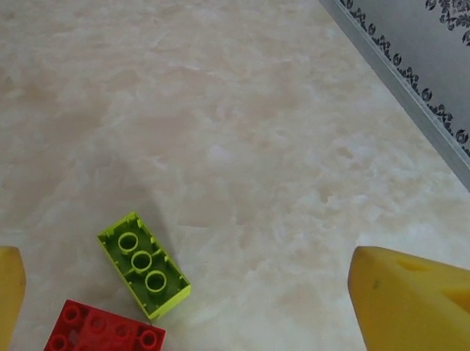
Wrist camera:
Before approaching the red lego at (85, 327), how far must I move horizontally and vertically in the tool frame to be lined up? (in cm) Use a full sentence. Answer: The alignment correction needed for the red lego at (85, 327) in the gripper frame is 5.8 cm left and 13.3 cm down.
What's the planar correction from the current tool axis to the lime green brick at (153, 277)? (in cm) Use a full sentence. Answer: The in-plane displacement from the gripper axis to the lime green brick at (153, 277) amounts to 2.1 cm left and 12.5 cm down.
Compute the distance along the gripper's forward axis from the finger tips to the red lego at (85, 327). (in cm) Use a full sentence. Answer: Counting only the direction the gripper points, the red lego at (85, 327) is ahead of the jaw tips by 8.0 cm.
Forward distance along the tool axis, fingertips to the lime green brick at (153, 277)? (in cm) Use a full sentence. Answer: The approach depth from the fingertips to the lime green brick at (153, 277) is about 10.9 cm.
